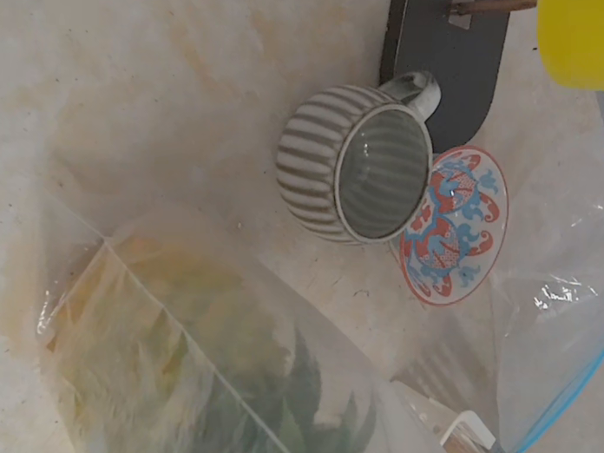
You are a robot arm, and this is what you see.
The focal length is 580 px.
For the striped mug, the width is 4.2 inches.
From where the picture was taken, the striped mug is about 14.0 inches away.
